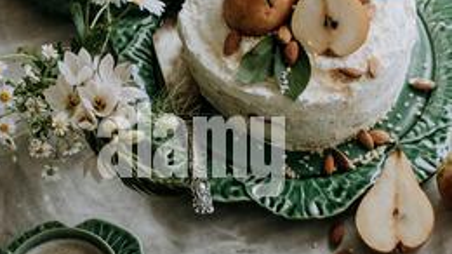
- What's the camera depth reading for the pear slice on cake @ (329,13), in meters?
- Roughly 1.35 m
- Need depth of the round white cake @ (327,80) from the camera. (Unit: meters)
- Roughly 1.37 m
